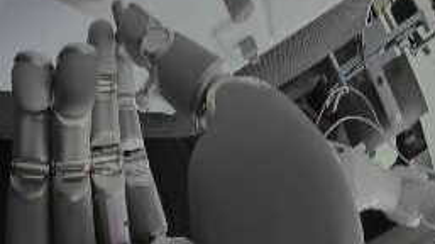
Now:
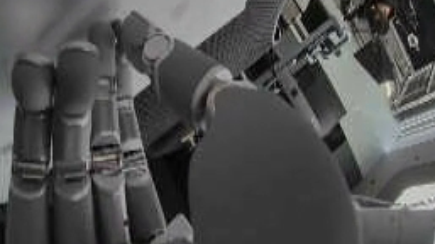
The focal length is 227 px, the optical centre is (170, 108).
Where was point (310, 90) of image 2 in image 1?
[395, 81]
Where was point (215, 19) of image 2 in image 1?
[334, 0]
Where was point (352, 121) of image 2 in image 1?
[433, 124]
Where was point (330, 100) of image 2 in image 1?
[414, 94]
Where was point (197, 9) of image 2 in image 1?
out of view
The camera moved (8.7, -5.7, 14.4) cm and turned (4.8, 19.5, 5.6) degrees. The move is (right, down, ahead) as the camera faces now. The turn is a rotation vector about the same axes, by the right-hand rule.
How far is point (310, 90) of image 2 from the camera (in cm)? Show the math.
Same point in image 1: (395, 81)
Lens distortion: too large to triangulate
Depth ≈ 119.6 cm
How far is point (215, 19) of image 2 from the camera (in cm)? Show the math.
Same point in image 1: (334, 0)
Lens distortion: too large to triangulate
Depth ≈ 23.0 cm
